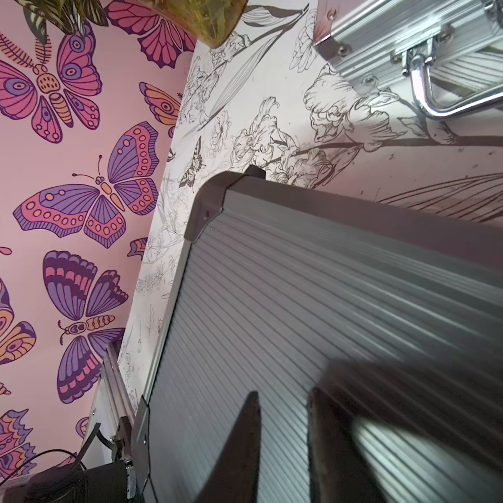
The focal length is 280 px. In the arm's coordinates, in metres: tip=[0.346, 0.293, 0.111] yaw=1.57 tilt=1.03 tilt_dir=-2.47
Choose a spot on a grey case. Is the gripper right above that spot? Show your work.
Grey case: at (493, 350)
Where the gripper would land: (301, 404)
Gap right in the image ≈ 0.059 m
Gap up in the image ≈ 0.020 m
Image right, in the arm's axes = (cos(yaw), sin(yaw)) = (cos(1.57), sin(1.57)) = (0.001, 1.000)
Image up, in the arm's axes = (-sin(yaw), cos(yaw)) = (-1.000, 0.001)
Move = gap right × image right + gap up × image up = 0.059 × (0.001, 1.000) + 0.020 × (-1.000, 0.001) = (-0.020, 0.059) m
Target = tip + move = (0.346, 0.293) + (-0.020, 0.059) = (0.326, 0.352) m
Length of the move = √((-0.020)² + 0.059²) = 0.062 m
Lined up (within 0.02 m)? 0.062 ≥ 0.02, so no
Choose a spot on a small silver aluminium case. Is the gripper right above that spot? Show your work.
Small silver aluminium case: at (382, 40)
Where the gripper would land: (301, 404)
Gap right in the image ≈ 0.019 m
Gap up in the image ≈ 0.183 m
Image right, in the arm's axes = (cos(yaw), sin(yaw)) = (cos(1.57), sin(1.57)) = (0.001, 1.000)
Image up, in the arm's axes = (-sin(yaw), cos(yaw)) = (-1.000, 0.001)
Move = gap right × image right + gap up × image up = 0.019 × (0.001, 1.000) + 0.183 × (-1.000, 0.001) = (-0.183, 0.019) m
Target = tip + move = (0.346, 0.293) + (-0.183, 0.019) = (0.163, 0.312) m
Length of the move = √((-0.183)² + 0.019²) = 0.184 m
Lined up (within 0.02 m)? 0.184 ≥ 0.02, so no
